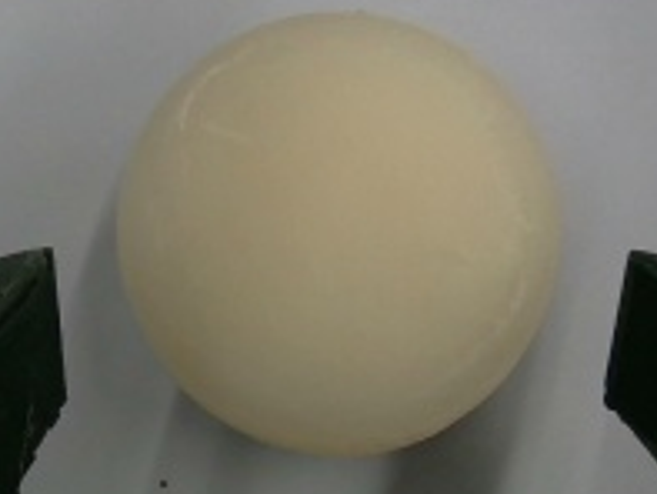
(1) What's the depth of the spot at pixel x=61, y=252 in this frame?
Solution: ~0.133 metres
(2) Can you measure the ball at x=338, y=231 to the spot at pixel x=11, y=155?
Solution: ~0.075 metres
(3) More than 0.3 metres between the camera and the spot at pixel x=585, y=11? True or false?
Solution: false
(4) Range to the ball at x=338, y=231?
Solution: ~0.099 metres
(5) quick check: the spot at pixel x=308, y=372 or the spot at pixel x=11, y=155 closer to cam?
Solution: the spot at pixel x=308, y=372
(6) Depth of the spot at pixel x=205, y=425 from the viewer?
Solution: ~0.129 metres
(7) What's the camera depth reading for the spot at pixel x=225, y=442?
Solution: ~0.128 metres
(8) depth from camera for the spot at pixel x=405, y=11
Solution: ~0.143 metres
